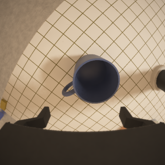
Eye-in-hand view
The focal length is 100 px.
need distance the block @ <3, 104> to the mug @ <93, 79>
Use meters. About 0.317 m.
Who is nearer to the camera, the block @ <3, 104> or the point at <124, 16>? The point at <124, 16> is closer to the camera.
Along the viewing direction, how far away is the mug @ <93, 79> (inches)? It's about 10.8 in away.
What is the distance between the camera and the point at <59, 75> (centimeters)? Around 27.0 cm.
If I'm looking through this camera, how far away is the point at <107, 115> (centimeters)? It's about 32.3 cm away.
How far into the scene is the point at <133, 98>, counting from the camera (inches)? About 12.1 in from the camera.
